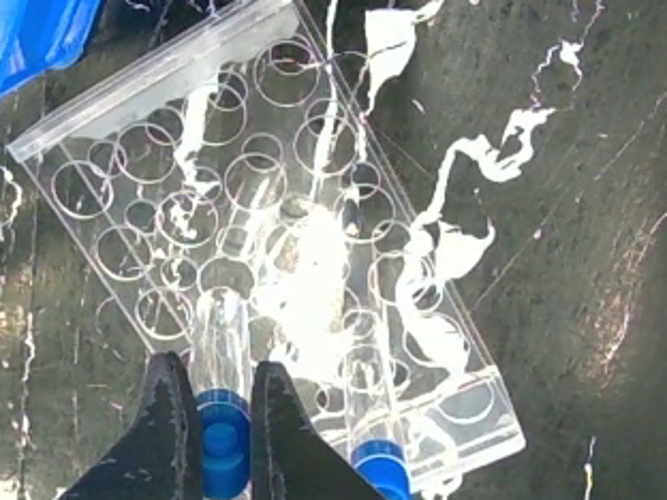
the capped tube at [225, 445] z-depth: 5 in
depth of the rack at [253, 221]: 9 in
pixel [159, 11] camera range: 8 in
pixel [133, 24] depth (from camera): 8 in
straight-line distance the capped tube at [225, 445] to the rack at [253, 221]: 5 in
